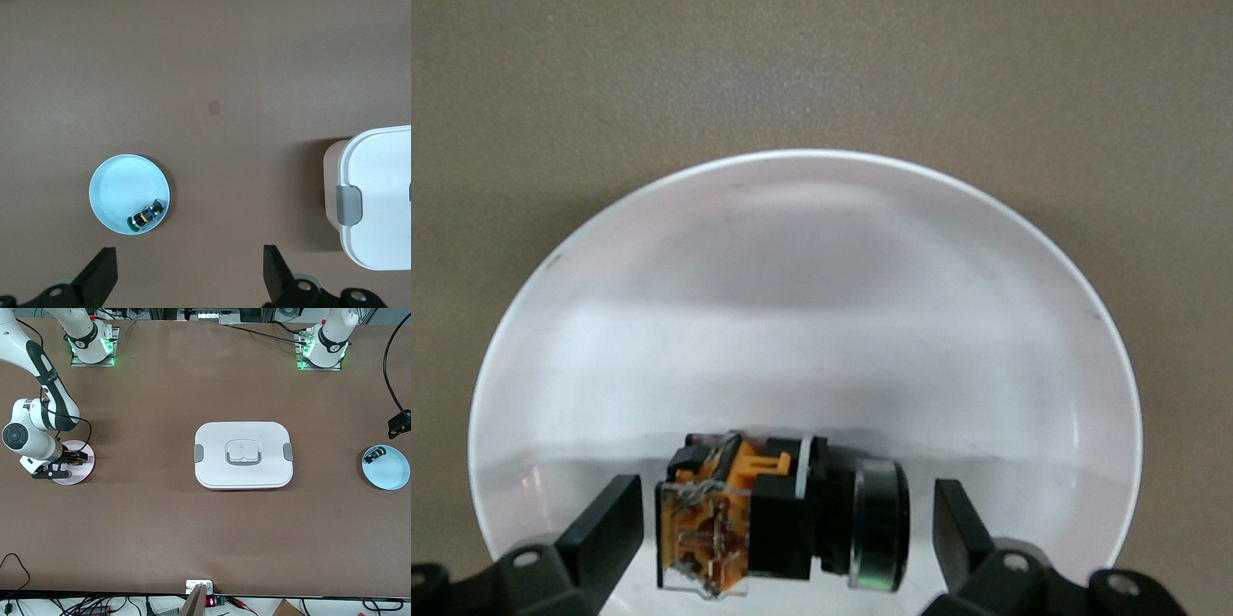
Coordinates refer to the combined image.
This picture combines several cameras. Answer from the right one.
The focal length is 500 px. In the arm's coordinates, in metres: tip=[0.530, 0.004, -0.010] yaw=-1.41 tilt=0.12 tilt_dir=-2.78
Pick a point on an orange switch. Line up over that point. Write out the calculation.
Orange switch: at (777, 526)
Going straight down, the gripper lands at: (791, 491)
Offset right in the image ≈ -0.002 m
Offset up in the image ≈ 0.012 m (measured in the arm's xy plane; from this camera angle, the point appears below the landing spot)
Image right, in the arm's axes = (cos(yaw), sin(yaw)) = (cos(-1.41), sin(-1.41)) = (0.160, -0.987)
Image up, in the arm's axes = (-sin(yaw), cos(yaw)) = (0.987, 0.160)
Move = offset right × image right + offset up × image up = -0.002 × (0.160, -0.987) + 0.012 × (0.987, 0.160) = (0.012, 0.004) m
Goal = tip + move = (0.530, 0.004) + (0.012, 0.004) = (0.542, 0.008) m
Length of the move = √(0.012² + 0.004²) = 0.013 m
Lined up before the move (within 0.02 m)? 0.013 < 0.02, so yes
